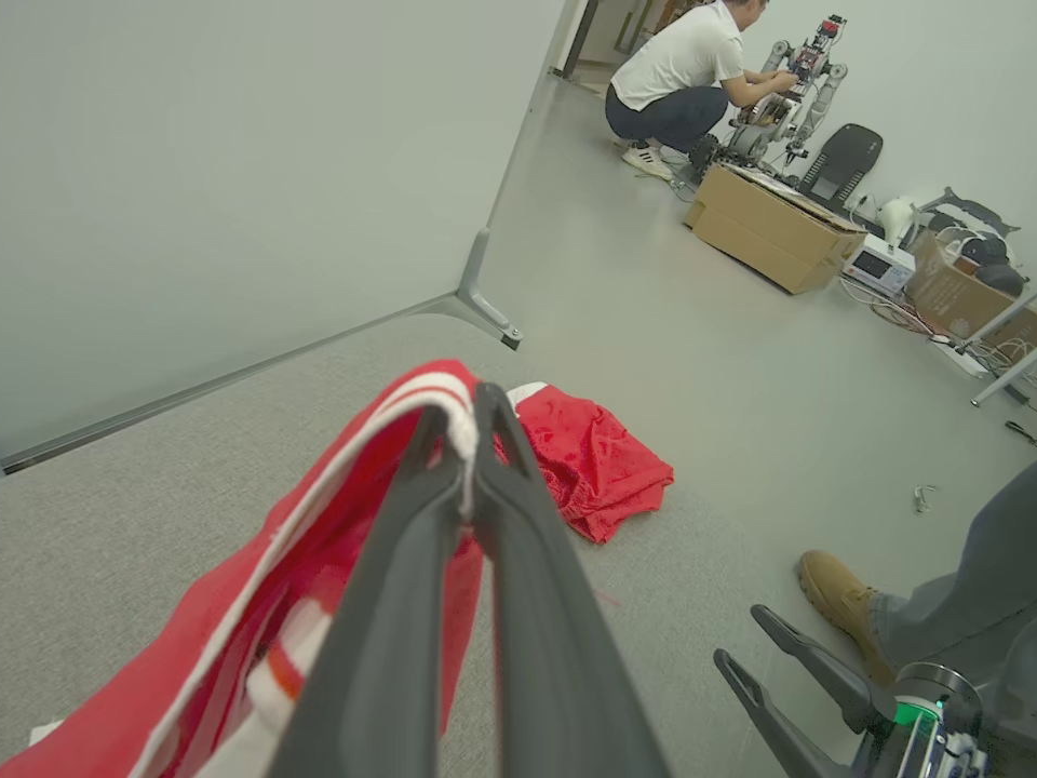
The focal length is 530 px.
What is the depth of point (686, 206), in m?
2.869
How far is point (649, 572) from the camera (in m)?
0.450
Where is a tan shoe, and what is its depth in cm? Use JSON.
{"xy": [835, 589], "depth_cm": 88.3}
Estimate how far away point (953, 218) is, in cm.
293.4
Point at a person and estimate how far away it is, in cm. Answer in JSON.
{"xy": [677, 76], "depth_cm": 283.4}
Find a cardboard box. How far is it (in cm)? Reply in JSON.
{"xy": [769, 226], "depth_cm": 220.4}
